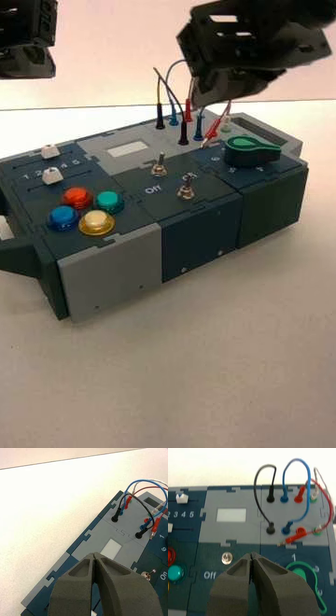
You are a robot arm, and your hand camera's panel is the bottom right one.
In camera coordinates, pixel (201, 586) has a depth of 210 millimeters.
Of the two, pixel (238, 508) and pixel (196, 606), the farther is pixel (238, 508).
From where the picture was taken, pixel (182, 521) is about 248 millimeters away.
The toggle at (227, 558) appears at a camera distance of 221 millimeters.
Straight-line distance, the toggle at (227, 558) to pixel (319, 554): 132 millimeters.
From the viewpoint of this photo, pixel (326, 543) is 222 millimeters away.
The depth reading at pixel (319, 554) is 217 millimeters.
